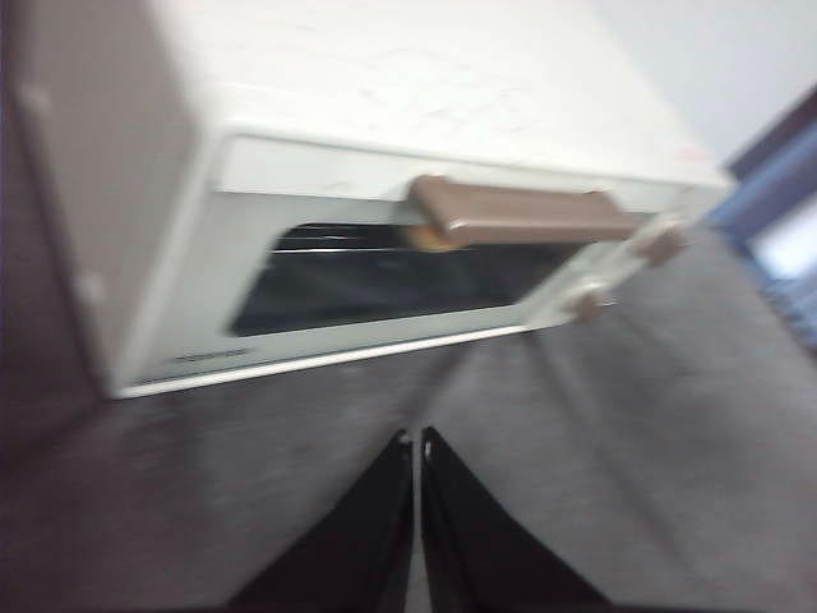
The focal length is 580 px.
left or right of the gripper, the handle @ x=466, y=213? Right.
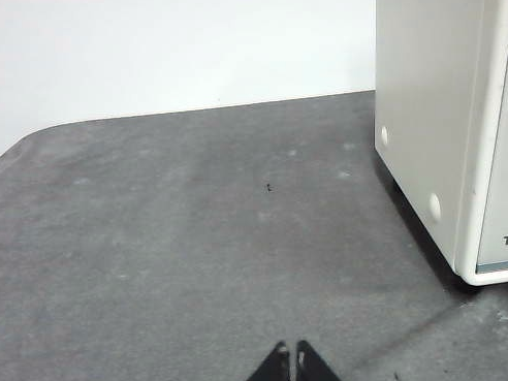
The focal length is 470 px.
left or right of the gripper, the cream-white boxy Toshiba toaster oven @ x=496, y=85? Right.
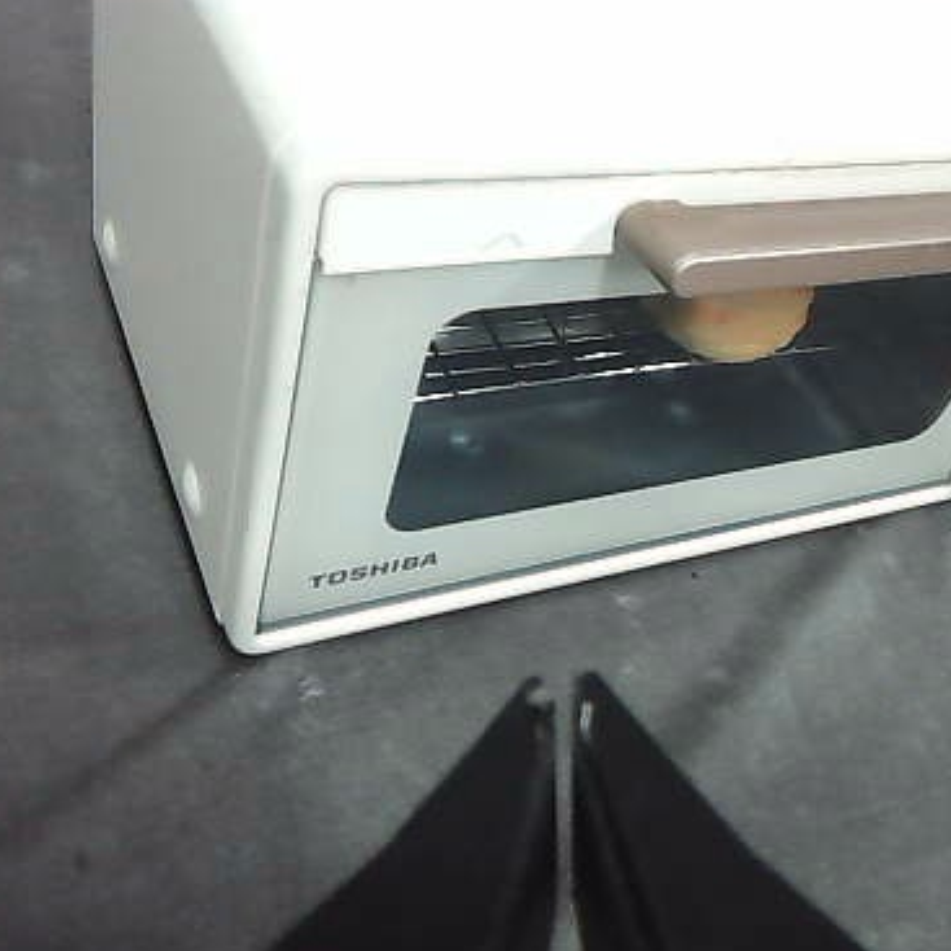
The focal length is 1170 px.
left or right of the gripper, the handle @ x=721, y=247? Right.
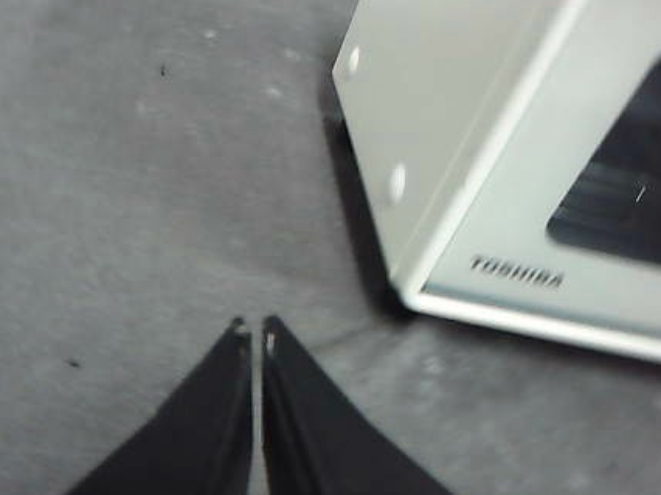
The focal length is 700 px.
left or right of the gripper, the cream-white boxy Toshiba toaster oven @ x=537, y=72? Right.
